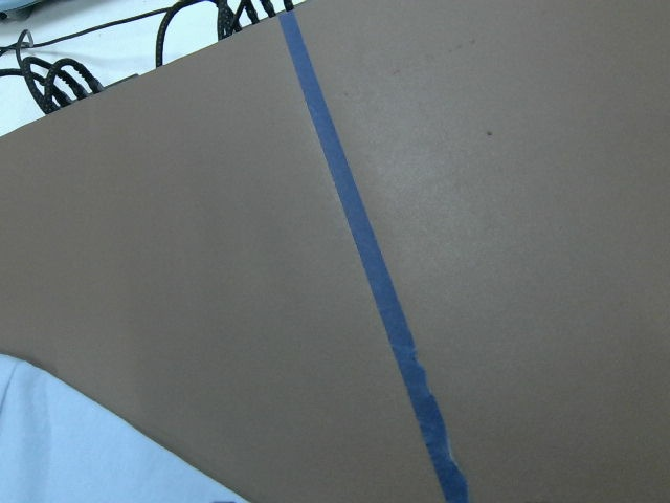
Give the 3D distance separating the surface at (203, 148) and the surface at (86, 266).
around 4 in
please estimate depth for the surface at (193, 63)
around 12 in
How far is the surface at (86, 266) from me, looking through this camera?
around 11 in
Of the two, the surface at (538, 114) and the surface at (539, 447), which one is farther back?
the surface at (538, 114)
